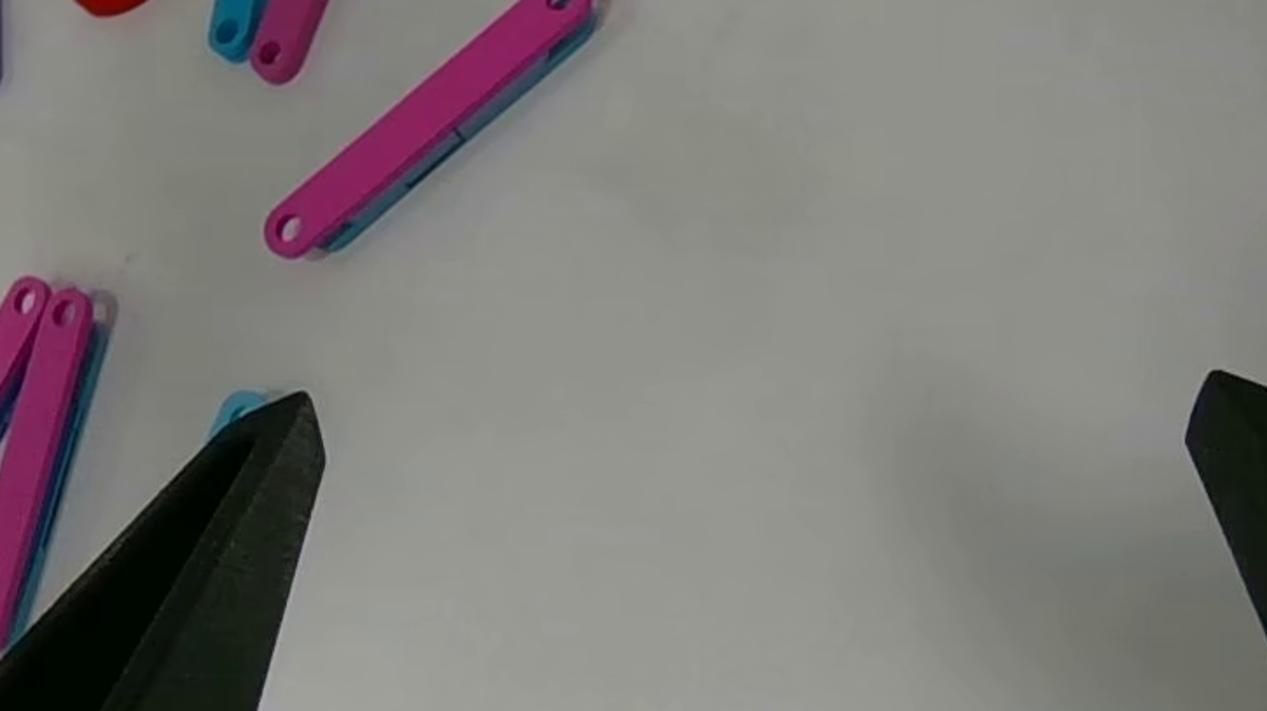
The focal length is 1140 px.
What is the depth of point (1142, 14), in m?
0.30
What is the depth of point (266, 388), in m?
0.37
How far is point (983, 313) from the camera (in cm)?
30.0
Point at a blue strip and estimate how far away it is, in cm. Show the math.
Location: (579, 37)
Endpoints: (326, 252), (596, 20)
Span in pixels = √((596 - 326)² + (252 - 20)²) = 356 px
Actual span ≈ 11.4 cm
Depth = focal length · actual span / span in pixels = 1140 · 11.4 / 356 = 36.5 cm
